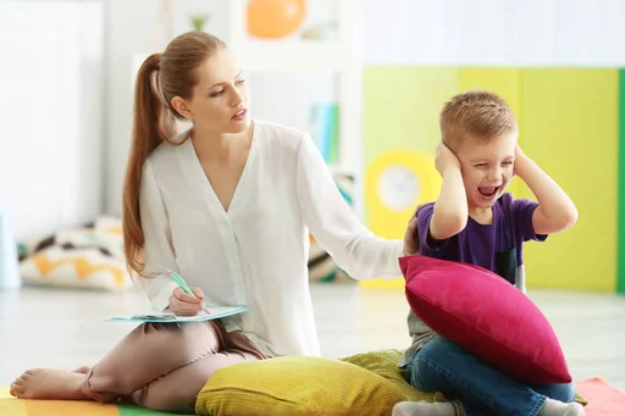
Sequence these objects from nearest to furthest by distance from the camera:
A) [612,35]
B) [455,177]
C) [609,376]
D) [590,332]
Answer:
[455,177]
[609,376]
[590,332]
[612,35]

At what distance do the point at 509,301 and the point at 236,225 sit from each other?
78cm

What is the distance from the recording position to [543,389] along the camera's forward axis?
336cm

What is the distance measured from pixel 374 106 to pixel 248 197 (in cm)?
403

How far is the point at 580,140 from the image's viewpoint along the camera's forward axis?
7.45 metres

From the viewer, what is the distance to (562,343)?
5.36m

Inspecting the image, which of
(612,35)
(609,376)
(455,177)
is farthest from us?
(612,35)

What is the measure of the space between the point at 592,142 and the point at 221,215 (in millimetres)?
3748

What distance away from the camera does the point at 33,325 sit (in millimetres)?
5913

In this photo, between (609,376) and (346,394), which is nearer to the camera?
(346,394)

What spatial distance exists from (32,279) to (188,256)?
3.77 metres

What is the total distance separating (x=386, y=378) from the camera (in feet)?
12.0

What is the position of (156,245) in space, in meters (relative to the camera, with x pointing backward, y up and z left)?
(-3.95, -0.08, 0.32)

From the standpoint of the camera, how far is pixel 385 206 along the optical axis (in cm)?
763

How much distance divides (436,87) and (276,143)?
397cm

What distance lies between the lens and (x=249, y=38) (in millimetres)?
7728

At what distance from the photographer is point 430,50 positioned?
7946 mm

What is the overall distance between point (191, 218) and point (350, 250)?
331mm

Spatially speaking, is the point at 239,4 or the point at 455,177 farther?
the point at 239,4

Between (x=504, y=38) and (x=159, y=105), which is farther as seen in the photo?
(x=504, y=38)

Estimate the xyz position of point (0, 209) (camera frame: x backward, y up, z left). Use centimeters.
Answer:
(-758, 0, 122)

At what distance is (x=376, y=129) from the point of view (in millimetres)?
7928

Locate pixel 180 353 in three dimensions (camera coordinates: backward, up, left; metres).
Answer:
(-3.63, -0.27, 0.25)
